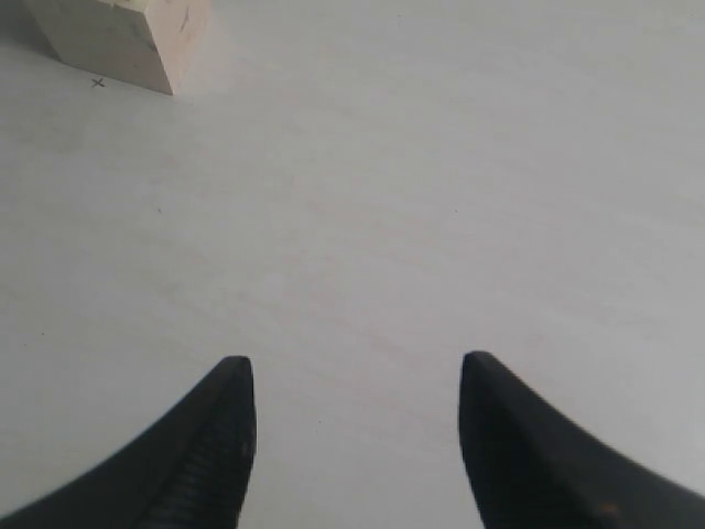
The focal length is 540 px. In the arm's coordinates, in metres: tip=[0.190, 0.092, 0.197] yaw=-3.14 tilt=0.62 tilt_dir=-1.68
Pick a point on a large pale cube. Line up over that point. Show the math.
Large pale cube: pixel (130, 41)
Going straight down, the gripper lands at: (315, 391)
Error right in the picture ≈ -0.120 m
Error up in the picture ≈ 0.203 m
Picture right, in the arm's axes = (cos(yaw), sin(yaw)) = (cos(-3.14), sin(-3.14)) = (-1.000, -0.002)
Picture up, in the arm's axes = (-sin(yaw), cos(yaw)) = (0.002, -1.000)
Move = error right · picture right + error up · picture up = -0.120 · (-1.000, -0.002) + 0.203 · (0.002, -1.000) = (0.120, -0.203) m
Goal = tip + move = (0.190, 0.092) + (0.120, -0.203) = (0.310, -0.111) m
Distance to move = √(0.120² + (-0.203)²) = 0.236 m
Lined up before the move (within 0.02 m)? 0.236 ≥ 0.02, so no
